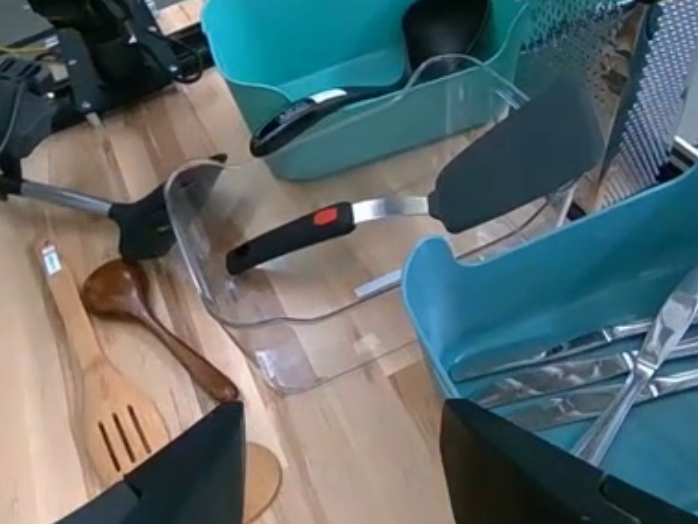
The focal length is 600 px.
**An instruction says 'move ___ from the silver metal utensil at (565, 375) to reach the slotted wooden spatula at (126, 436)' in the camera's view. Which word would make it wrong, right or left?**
right

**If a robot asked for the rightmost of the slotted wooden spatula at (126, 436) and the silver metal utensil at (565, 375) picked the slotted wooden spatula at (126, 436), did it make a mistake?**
yes

